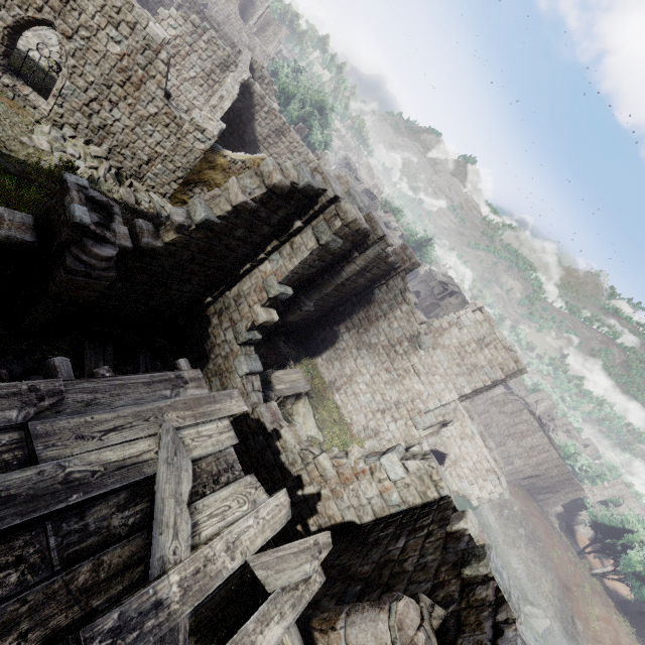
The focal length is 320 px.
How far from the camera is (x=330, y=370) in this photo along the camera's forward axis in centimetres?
1981

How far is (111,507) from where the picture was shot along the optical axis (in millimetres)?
2846

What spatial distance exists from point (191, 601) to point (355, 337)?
16664 millimetres

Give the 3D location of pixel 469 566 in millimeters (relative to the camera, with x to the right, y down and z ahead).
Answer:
(2106, 3511, 4633)

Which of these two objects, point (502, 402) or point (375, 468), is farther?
point (502, 402)

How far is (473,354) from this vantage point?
20422mm

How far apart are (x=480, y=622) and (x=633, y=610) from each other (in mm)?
65043

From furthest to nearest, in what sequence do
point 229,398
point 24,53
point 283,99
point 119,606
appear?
point 283,99, point 24,53, point 229,398, point 119,606

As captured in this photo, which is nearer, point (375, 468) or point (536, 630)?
point (375, 468)

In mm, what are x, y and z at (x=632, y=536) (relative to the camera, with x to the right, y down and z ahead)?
(38468, 26583, 40031)

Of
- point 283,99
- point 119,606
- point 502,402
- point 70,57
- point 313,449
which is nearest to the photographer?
point 119,606

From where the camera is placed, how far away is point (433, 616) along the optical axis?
4.05m

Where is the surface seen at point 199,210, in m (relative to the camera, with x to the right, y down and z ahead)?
(-3.20, -2.91, 8.36)

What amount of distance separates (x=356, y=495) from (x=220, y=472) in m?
6.28

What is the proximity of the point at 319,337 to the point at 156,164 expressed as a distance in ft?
41.0

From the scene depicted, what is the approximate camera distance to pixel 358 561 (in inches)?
264

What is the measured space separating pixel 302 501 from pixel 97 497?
26.4 ft

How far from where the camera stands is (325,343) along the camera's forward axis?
20078 millimetres

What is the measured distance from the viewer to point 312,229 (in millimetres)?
10086

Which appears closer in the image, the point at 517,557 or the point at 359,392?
the point at 359,392

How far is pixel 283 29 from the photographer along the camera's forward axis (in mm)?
65062

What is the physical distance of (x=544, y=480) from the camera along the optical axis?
1703 inches

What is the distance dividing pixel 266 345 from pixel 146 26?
1402cm
